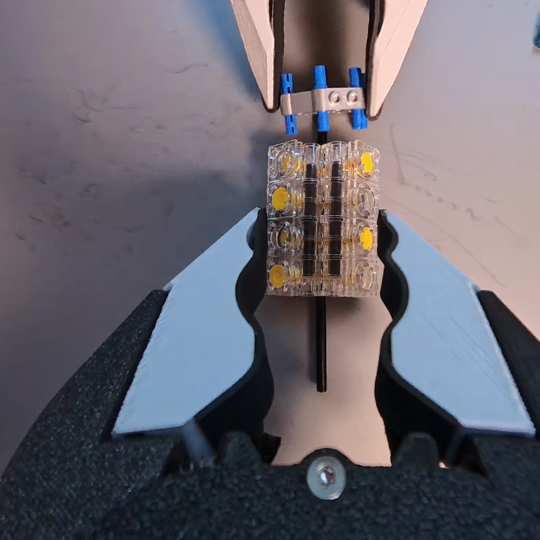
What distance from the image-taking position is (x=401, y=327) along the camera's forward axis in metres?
0.08

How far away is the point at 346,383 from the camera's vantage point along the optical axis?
163mm

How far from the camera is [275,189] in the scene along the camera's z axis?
0.499ft

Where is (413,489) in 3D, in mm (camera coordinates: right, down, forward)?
(21, 31, 49)

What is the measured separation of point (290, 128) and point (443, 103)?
0.258 ft

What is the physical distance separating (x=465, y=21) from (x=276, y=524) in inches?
8.39

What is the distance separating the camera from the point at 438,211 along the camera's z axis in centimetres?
15.6

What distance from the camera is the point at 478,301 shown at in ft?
0.27

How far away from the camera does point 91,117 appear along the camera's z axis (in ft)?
0.61

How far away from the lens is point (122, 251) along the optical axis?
0.18 meters

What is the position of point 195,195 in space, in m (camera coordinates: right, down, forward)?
(-0.033, -0.037, 0.176)

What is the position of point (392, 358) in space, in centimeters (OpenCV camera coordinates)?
(2.7, 1.9, 7.3)

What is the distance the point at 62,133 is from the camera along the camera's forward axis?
18.8 cm

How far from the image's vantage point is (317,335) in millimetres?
161
